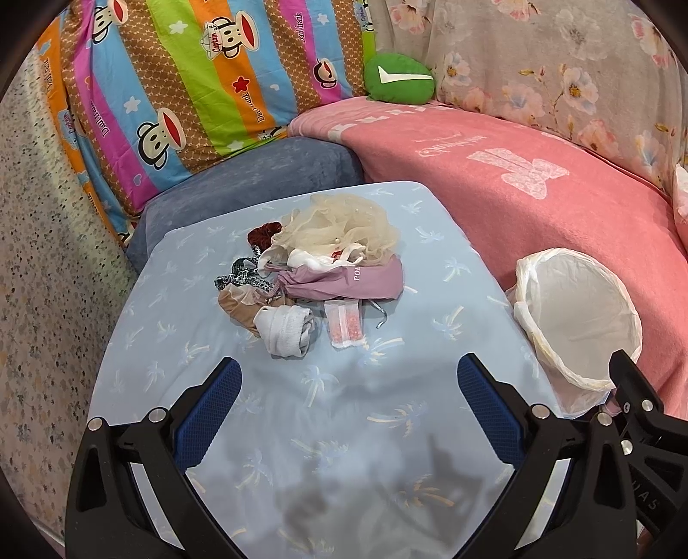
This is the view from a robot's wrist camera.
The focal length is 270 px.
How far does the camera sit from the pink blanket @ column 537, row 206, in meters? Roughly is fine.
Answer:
Roughly 0.39 m from the viewpoint.
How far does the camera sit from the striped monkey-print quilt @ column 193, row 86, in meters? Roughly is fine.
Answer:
Roughly 0.61 m from the viewpoint.
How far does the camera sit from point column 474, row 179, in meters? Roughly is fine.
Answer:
Roughly 0.47 m from the viewpoint.
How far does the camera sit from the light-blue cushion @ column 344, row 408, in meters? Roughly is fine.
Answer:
Roughly 0.25 m from the viewpoint.
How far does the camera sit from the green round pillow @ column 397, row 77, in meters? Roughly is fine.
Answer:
Roughly 0.97 m from the viewpoint.
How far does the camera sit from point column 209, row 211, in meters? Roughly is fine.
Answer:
Roughly 0.63 m from the viewpoint.
